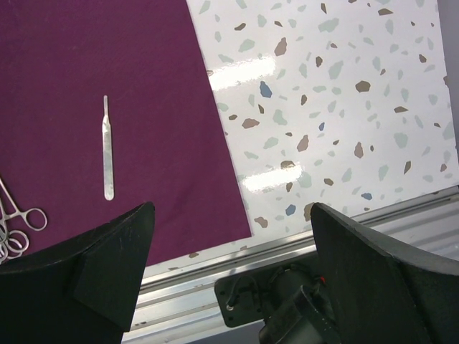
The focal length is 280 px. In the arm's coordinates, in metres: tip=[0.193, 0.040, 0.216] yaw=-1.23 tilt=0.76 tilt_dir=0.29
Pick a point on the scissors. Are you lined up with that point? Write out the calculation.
Scissors: pixel (13, 240)
Where the gripper would land if it went straight down: (226, 171)
Offset right in the image ≈ -0.265 m
Offset up in the image ≈ -0.085 m
Image right, in the arm's axes = (cos(yaw), sin(yaw)) = (cos(-1.23), sin(-1.23)) = (0.334, -0.942)
Image up, in the arm's axes = (-sin(yaw), cos(yaw)) = (0.942, 0.334)
Move = offset right × image right + offset up × image up = -0.265 × (0.334, -0.942) + (-0.085) × (0.942, 0.334) = (-0.169, 0.221) m
Goal = tip + move = (0.193, 0.040) + (-0.169, 0.221) = (0.024, 0.261) m
Length of the move = √((-0.169)² + 0.221²) = 0.278 m
Lined up (within 0.02 m)? 0.278 ≥ 0.02, so no
